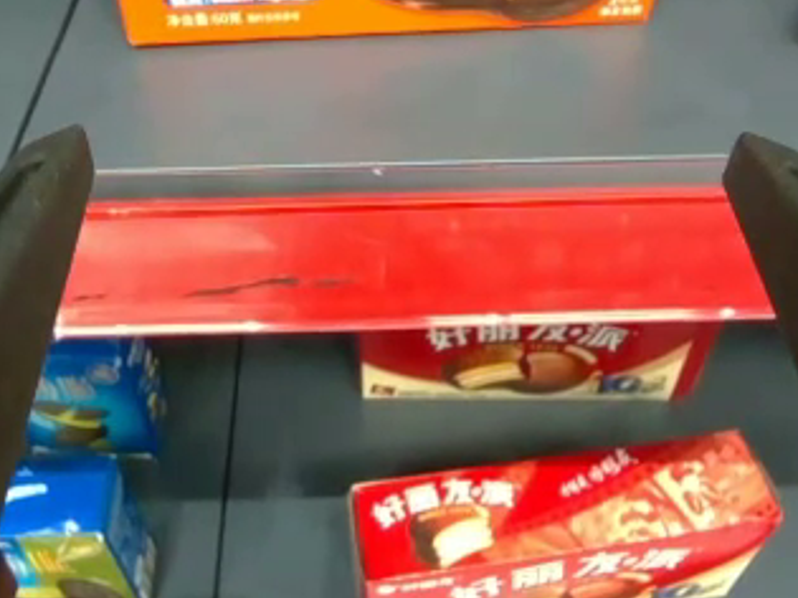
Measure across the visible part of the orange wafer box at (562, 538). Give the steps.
Real span: about 24.7 cm
Endpoints: (361, 567), (777, 508)
Apparent span = sqrt((777 - 361)^2 + (567 - 508)^2) = 420 px
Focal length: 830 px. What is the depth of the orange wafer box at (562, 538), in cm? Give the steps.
Depth = focal length * real span / apparent span = 830 * 24.7 / 420 = 48.8 cm
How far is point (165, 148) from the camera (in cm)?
24.5
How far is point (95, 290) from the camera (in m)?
0.248
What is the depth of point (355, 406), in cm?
64.2
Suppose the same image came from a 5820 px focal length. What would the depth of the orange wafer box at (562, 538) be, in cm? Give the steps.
Depth = focal length * real span / apparent span = 5820 * 24.7 / 420 = 342.3 cm
